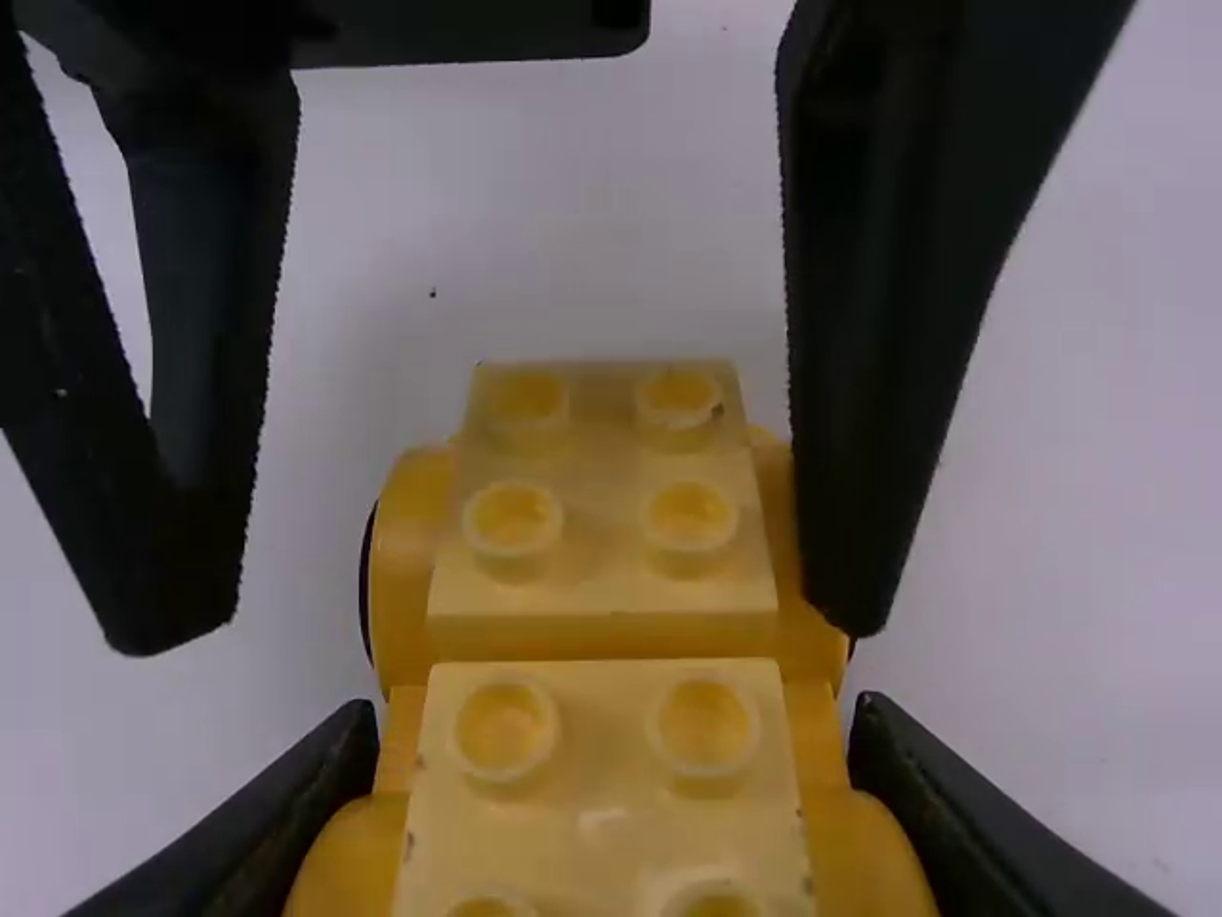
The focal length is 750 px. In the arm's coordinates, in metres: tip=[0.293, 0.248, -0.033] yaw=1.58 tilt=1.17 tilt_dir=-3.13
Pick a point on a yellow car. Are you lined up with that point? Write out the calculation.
Yellow car: pixel (604, 572)
Where the gripper would land if lowered straight down: (618, 742)
Gap right in the image ≈ -0.001 m
Gap up in the image ≈ 0.004 m
Image right, in the arm's axes = (cos(yaw), sin(yaw)) = (cos(1.58), sin(1.58)) = (-0.009, 1.000)
Image up, in the arm's axes = (-sin(yaw), cos(yaw)) = (-1.000, -0.009)
Move = gap right × image right + gap up × image up = -0.001 × (-0.009, 1.000) + 0.004 × (-1.000, -0.009) = (-0.004, -0.001) m
New position = tip + move = (0.293, 0.248) + (-0.004, -0.001) = (0.289, 0.247) m
Distance to move = √((-0.004)² + (-0.001)²) = 0.004 m
Lined up (within 0.02 m)? 0.004 < 0.02, so yes
